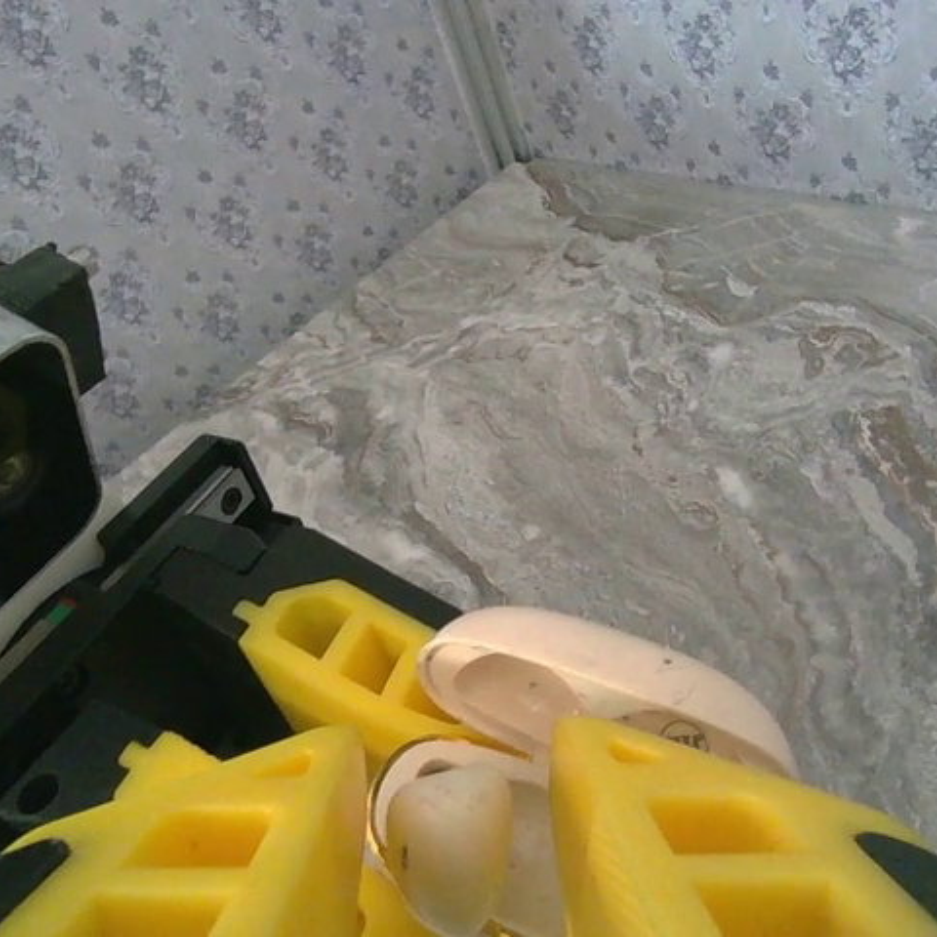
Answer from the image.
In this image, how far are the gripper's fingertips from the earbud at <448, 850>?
1.1 cm.

